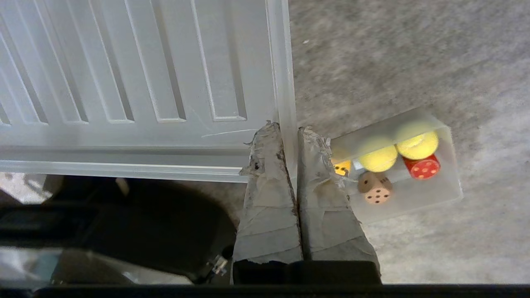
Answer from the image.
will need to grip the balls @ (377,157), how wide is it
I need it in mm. 62 millimetres
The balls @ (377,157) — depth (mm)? 459 millimetres
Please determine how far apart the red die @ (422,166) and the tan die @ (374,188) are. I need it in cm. 9.2 centimetres
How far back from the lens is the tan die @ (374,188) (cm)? 51.6 centimetres
